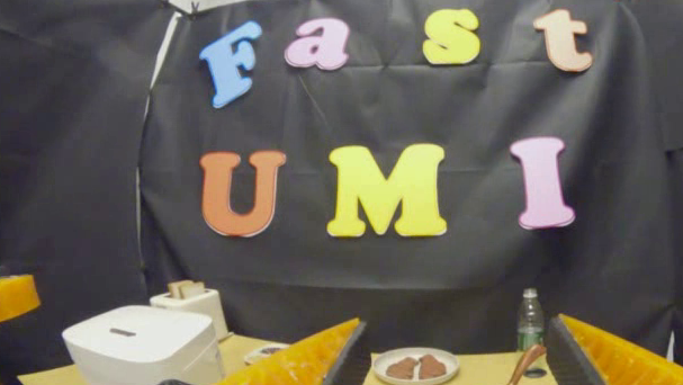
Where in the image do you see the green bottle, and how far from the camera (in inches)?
529,324, 26 in

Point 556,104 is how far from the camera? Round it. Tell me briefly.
About 37 in from the camera.

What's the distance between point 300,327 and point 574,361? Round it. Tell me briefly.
Somewhere around 42 in.

